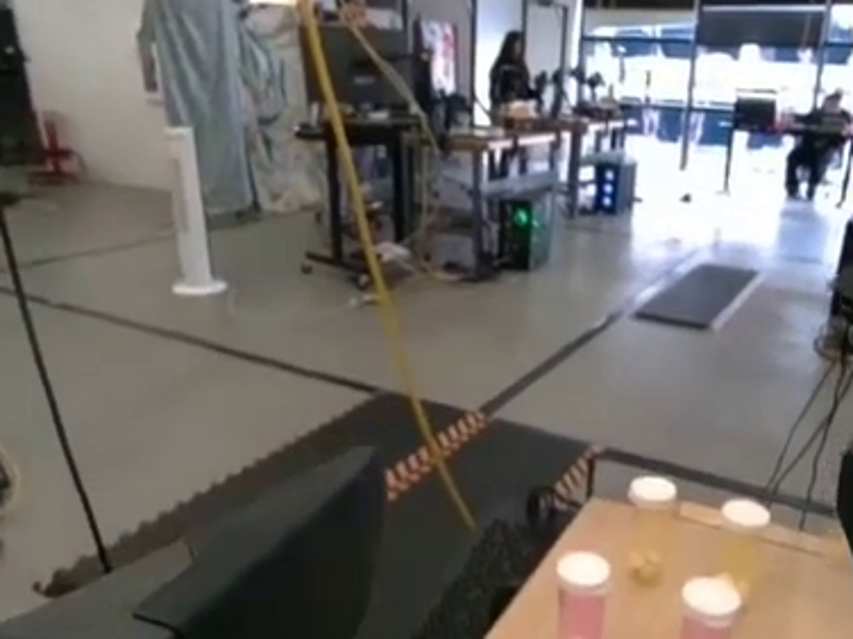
In the direction the fingers point, how far is the round white cap at [586, 572] ahead of the jaws (centimetres)?

20.2 centimetres

In this camera frame, is the round white cap at [586, 572] above or below where the gripper is pointing, i.e. should it move up or down?

Down

